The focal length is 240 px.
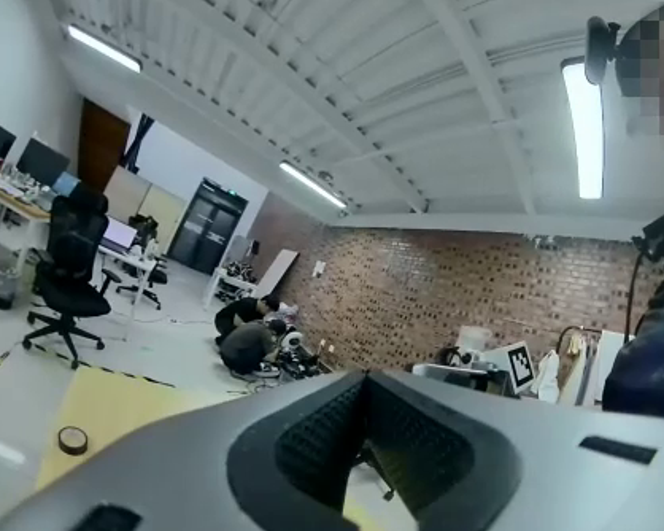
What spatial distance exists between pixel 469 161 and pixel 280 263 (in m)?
4.67

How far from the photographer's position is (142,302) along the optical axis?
292.6cm

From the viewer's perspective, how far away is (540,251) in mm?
1890

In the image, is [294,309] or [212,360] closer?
[212,360]

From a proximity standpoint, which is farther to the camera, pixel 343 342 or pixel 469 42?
pixel 343 342

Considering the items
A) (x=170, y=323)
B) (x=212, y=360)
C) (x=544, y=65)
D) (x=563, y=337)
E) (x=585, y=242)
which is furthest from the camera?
(x=170, y=323)

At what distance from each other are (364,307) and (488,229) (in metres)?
2.00

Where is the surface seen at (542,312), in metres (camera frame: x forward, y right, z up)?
(1.730, 1.931, -0.473)

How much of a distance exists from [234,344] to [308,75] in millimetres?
2718

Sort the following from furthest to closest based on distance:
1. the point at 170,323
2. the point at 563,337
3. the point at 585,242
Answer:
the point at 170,323 > the point at 585,242 > the point at 563,337

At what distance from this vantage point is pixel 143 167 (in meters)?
5.29

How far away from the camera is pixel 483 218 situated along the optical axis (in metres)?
2.50

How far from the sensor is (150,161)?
17.552 feet

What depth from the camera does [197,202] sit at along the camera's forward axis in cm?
622.1

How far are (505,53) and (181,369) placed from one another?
3.52 metres

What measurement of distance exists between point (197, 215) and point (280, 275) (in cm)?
313.7

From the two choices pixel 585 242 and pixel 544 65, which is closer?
pixel 544 65

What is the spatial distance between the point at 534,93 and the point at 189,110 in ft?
13.59

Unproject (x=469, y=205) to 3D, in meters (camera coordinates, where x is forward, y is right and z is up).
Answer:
(2.753, 1.779, 0.769)

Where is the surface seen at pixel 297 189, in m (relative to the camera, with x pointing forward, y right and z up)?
(4.364, -0.655, 1.405)

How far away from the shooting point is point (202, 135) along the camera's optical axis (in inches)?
130.82

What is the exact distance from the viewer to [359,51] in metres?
1.45

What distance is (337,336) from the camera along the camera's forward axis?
368.7 centimetres
